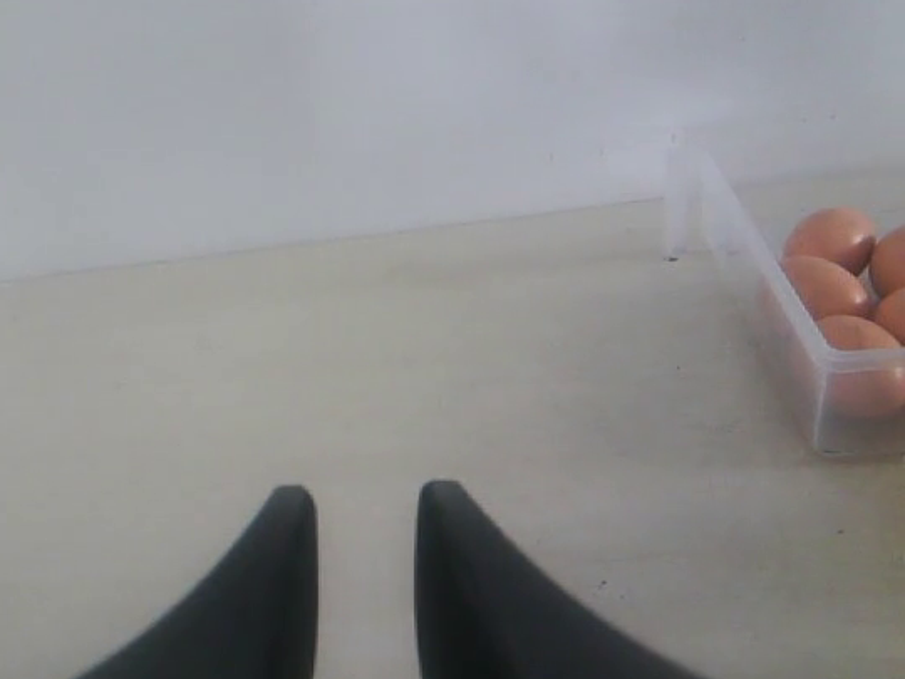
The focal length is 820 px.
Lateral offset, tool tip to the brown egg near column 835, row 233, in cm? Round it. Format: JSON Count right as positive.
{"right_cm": 25}
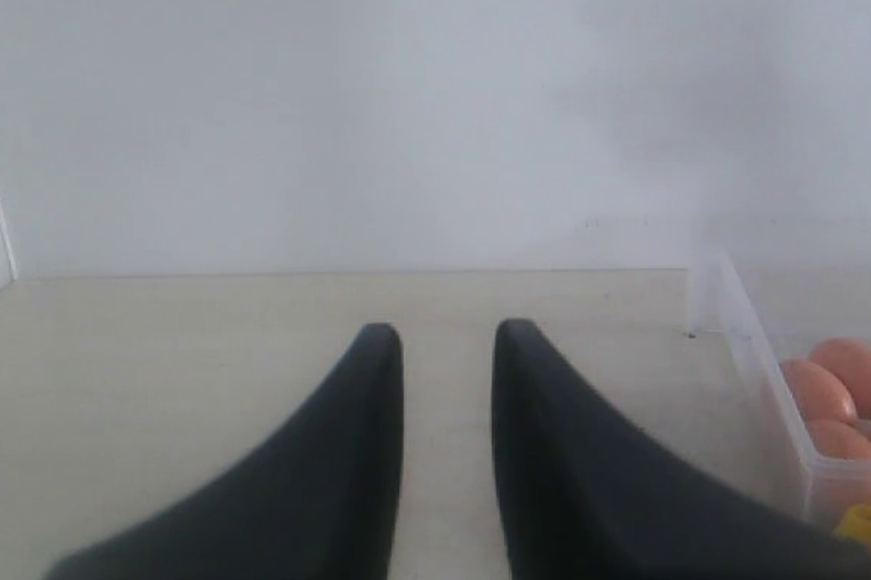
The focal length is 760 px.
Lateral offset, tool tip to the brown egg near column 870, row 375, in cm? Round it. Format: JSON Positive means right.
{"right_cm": 25}
